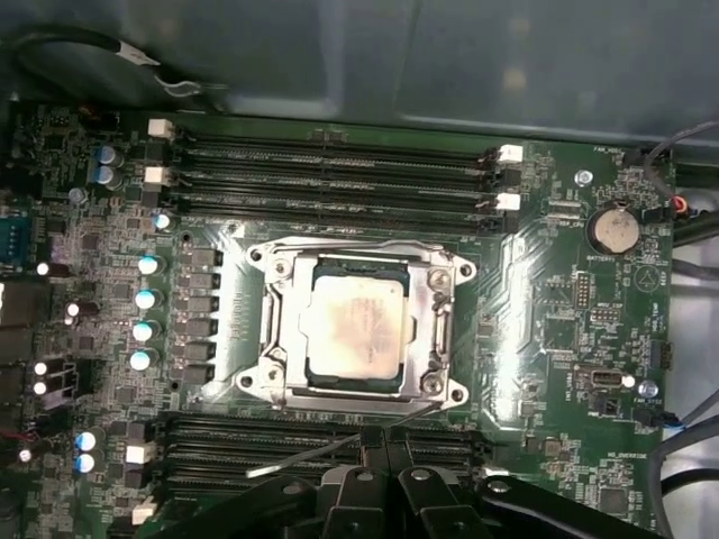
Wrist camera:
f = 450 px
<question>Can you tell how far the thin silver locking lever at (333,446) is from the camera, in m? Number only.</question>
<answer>0.192</answer>
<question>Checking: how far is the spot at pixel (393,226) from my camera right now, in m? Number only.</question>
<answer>0.199</answer>
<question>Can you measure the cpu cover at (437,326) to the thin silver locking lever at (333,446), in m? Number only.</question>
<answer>0.069</answer>
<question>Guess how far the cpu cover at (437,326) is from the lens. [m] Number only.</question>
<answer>0.194</answer>
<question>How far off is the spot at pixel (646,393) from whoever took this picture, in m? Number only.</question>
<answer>0.199</answer>
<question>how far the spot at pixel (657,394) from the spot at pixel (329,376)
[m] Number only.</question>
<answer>0.149</answer>
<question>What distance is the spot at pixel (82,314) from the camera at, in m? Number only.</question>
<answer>0.188</answer>
